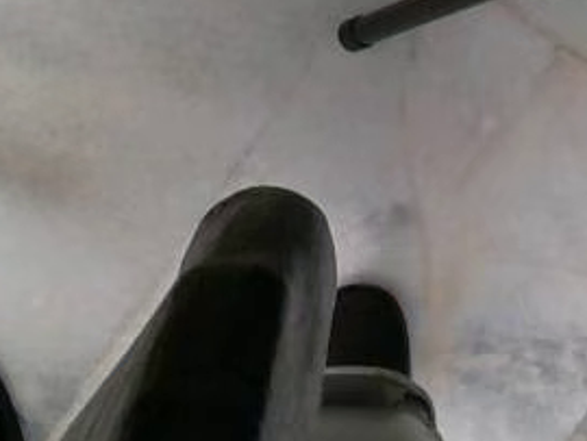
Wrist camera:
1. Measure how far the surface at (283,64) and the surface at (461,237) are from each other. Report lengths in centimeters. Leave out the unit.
18.4
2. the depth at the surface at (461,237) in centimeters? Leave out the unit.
64.1
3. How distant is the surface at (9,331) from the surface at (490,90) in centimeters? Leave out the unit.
39.7
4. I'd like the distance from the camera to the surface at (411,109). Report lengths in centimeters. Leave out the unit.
64.3
